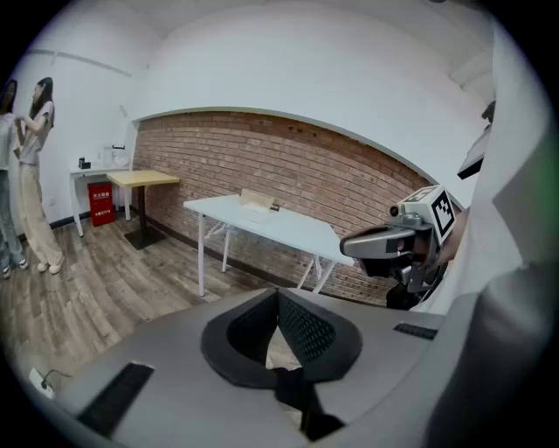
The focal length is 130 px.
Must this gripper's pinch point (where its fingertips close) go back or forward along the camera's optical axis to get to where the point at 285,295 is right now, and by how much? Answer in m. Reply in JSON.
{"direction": "back", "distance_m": 0.018}

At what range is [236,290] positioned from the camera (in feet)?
3.623

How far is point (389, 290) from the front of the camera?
3.640ft

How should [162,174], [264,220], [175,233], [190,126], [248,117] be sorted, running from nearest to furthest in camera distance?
[264,220] < [248,117] < [190,126] < [162,174] < [175,233]

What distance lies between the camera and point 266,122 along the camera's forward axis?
3.036 feet

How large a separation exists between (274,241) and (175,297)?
0.954m

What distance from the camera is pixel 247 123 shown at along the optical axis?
952 millimetres

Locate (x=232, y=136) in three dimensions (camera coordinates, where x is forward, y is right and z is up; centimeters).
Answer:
(100.4, -40.6, 77.1)

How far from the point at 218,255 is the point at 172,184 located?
98.8 cm

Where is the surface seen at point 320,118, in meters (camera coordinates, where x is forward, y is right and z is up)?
(0.745, 0.291, 0.732)

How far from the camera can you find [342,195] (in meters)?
0.978

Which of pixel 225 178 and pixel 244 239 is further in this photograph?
pixel 244 239

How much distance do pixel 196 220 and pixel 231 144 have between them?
862 millimetres

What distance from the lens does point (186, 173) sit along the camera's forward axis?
3.864 feet

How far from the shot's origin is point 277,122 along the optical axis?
3.001 ft

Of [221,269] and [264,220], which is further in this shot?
[221,269]

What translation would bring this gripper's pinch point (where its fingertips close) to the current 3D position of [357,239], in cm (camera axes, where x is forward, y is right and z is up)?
(5.1, 9.8, 3.3)

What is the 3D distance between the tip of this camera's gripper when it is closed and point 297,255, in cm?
111.5

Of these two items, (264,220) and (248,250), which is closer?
(264,220)

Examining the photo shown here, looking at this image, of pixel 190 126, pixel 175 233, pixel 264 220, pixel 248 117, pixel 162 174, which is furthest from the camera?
pixel 175 233

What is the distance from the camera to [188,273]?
106.0 cm

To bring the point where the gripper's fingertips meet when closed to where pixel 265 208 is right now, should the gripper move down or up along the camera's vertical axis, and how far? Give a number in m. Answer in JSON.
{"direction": "up", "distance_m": 0.124}

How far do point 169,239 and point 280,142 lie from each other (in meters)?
1.669

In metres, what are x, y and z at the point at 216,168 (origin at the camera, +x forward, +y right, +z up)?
(1.105, -0.582, 0.520)

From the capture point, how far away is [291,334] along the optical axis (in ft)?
0.269

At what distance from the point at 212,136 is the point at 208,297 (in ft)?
4.678

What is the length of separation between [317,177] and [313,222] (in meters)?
0.366
